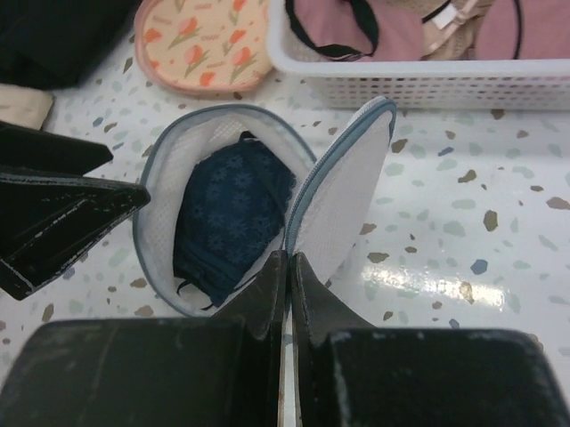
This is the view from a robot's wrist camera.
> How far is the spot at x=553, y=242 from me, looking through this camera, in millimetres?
306
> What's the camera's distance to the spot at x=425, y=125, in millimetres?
363
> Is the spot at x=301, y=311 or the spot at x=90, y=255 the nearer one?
spot at x=301, y=311
